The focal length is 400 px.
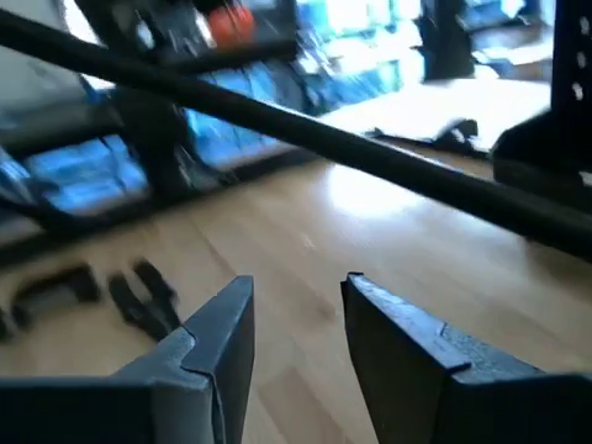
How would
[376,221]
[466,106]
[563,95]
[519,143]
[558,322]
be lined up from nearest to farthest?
1. [558,322]
2. [519,143]
3. [563,95]
4. [376,221]
5. [466,106]

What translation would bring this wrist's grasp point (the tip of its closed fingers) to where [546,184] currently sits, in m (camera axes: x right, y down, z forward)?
(0.164, -0.044, 0.168)

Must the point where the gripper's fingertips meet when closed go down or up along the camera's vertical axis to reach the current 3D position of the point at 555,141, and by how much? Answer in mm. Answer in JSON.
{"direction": "up", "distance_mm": 83}

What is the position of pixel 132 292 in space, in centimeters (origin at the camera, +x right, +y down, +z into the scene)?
(-15.8, 6.9, 37.4)

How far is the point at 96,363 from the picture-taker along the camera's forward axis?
1.000ft

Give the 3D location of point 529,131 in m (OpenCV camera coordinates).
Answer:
(0.182, -0.071, 0.326)

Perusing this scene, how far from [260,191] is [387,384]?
20.65 inches

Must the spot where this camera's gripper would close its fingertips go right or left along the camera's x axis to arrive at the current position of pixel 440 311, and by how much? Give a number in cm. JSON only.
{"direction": "right", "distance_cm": 10.3}

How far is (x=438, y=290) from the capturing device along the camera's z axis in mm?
322

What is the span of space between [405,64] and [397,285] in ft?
7.69

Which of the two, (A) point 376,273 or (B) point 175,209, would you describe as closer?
(A) point 376,273

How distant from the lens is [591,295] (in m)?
0.29

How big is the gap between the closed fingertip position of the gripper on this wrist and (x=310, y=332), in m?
0.20

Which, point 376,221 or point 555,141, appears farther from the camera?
point 376,221

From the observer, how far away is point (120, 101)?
49.5 cm

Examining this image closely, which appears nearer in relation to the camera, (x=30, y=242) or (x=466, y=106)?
(x=30, y=242)

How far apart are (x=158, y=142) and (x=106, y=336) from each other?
28.4 centimetres

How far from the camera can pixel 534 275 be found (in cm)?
32.0

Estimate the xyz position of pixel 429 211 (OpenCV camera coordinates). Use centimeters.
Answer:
(14.4, -1.1, 44.6)

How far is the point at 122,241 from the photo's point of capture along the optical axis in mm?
513

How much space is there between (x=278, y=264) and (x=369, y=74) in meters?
2.16

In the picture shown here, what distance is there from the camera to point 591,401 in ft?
0.12

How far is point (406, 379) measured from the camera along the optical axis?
0.07 metres

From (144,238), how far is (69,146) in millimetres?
420

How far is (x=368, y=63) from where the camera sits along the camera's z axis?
2.27 m

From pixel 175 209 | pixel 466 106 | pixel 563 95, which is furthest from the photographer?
pixel 466 106

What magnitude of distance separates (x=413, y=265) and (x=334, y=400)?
0.512ft
